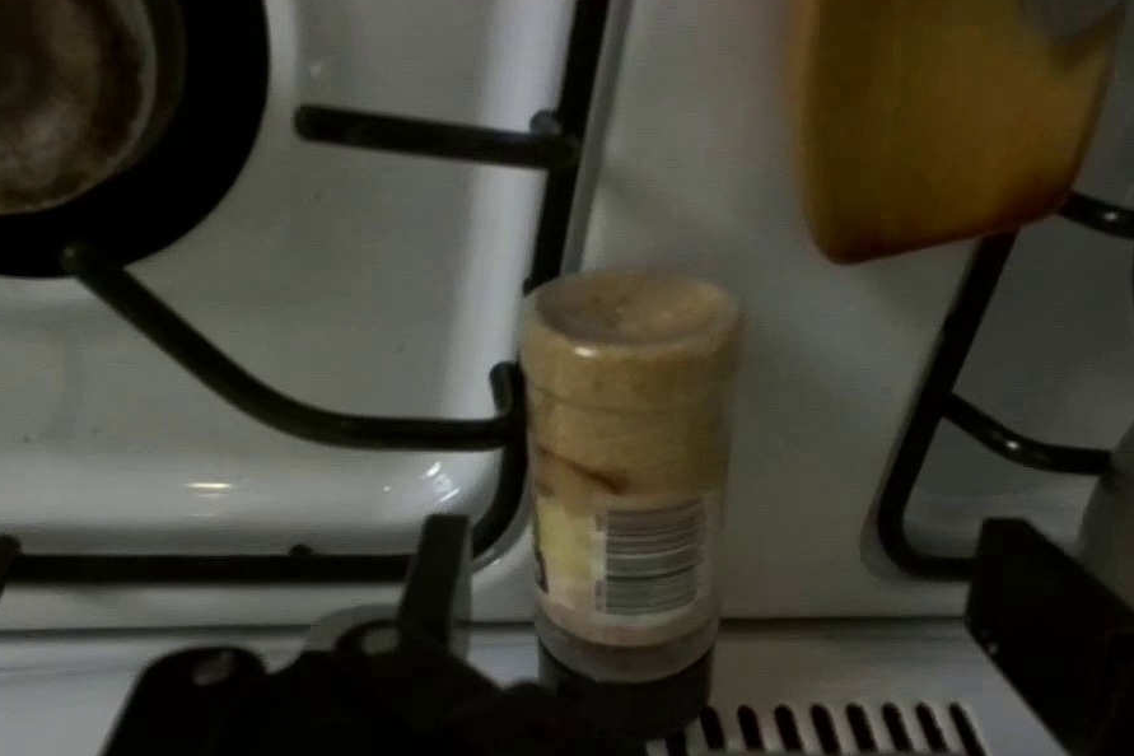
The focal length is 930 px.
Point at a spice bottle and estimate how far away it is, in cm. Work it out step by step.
Location: (630, 455)
Edge pixels: (530, 494), (724, 510)
Size in the image = sqrt((724 - 530)^2 + (510 - 494)^2) = 195 px
Actual size: about 4.0 cm
Depth = focal length * actual size / size in the image = 930 * 4.0 / 195 = 19.1 cm
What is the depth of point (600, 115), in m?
0.19
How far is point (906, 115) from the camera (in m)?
0.19
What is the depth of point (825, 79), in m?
0.18
